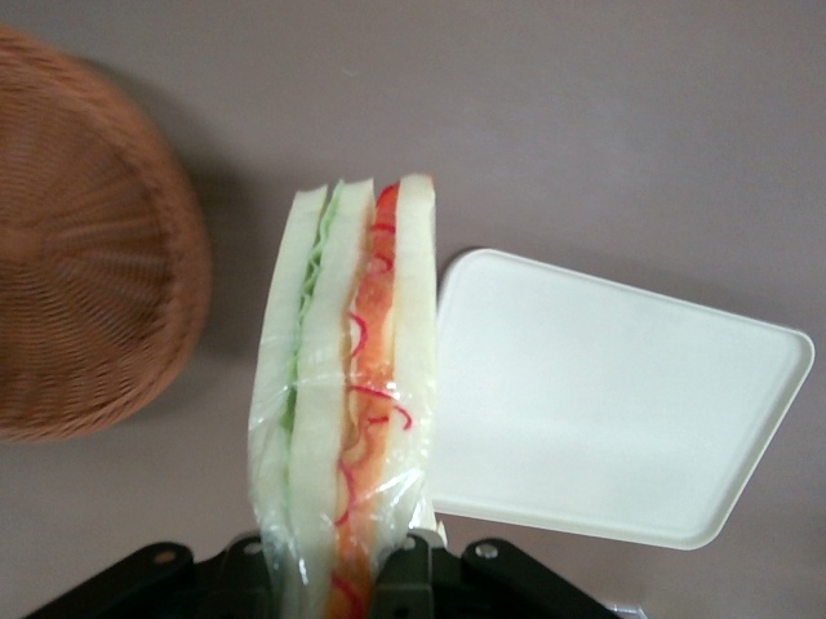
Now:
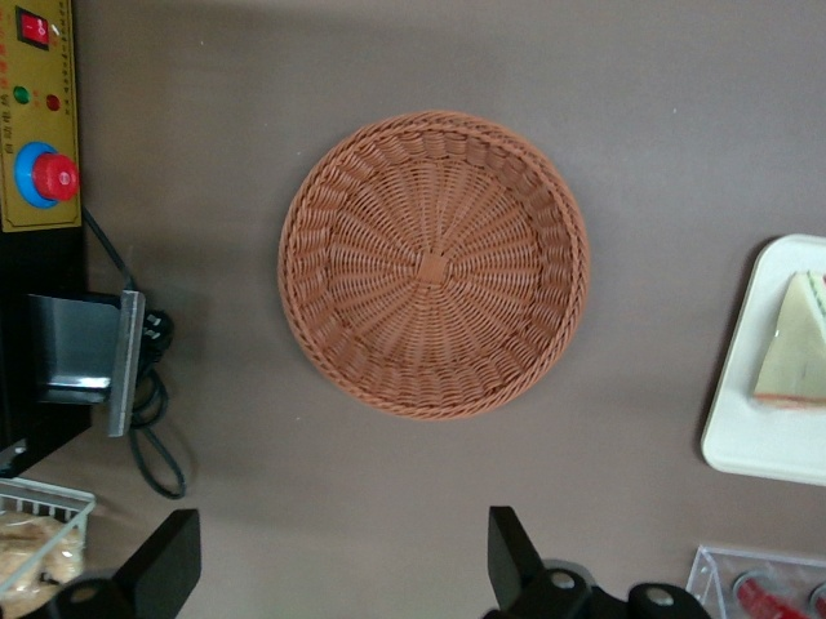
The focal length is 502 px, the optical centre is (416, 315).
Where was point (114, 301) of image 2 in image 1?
out of view
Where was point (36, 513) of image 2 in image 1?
out of view
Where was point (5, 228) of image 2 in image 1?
out of view
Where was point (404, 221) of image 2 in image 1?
out of view
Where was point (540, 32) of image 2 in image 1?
out of view
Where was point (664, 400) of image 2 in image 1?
hidden
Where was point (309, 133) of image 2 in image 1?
out of view
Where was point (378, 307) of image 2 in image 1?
out of view
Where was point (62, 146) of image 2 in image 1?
out of view
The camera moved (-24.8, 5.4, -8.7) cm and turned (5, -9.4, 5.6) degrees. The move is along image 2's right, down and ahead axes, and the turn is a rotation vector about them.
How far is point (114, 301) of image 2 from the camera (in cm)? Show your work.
Match in image 1: out of view, so can't triangulate
Estimated depth ≈ 48.6 cm
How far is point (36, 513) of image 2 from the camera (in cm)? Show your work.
Match in image 1: out of view, so can't triangulate
Estimated depth ≈ 60.0 cm
